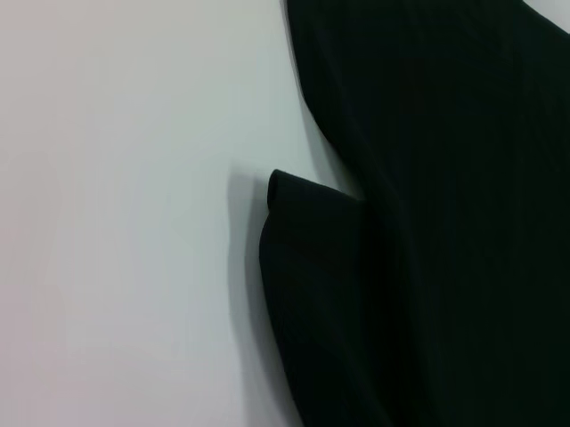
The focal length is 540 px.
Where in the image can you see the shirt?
[444, 222]

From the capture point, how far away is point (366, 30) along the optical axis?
1.400ft

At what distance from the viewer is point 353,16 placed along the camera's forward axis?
428 mm

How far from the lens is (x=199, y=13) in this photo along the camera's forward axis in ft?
1.090

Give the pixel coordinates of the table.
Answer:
[116,222]
